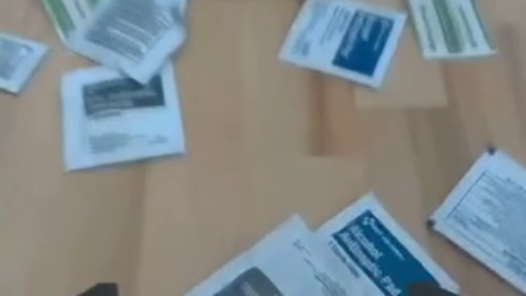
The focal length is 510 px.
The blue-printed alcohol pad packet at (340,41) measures 5.1 centimetres across.
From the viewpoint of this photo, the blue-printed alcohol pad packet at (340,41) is 24.5 centimetres away.
